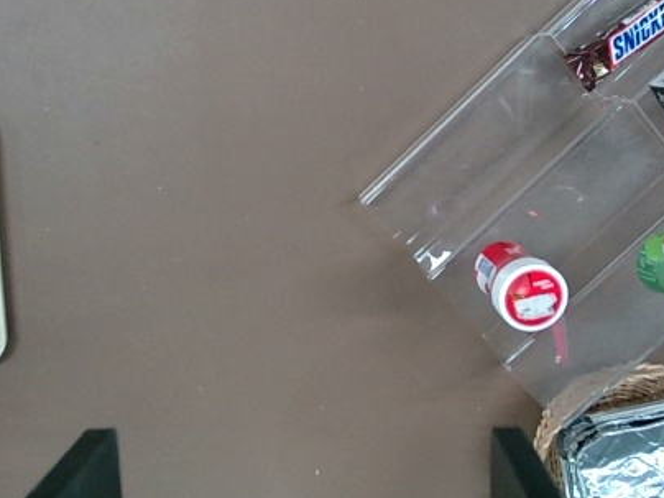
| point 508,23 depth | 58.3 centimeters |
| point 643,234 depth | 61.9 centimeters |
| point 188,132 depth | 61.0 centimeters |
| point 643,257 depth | 49.1 centimeters |
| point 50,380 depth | 67.1 centimeters |
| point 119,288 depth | 64.7 centimeters |
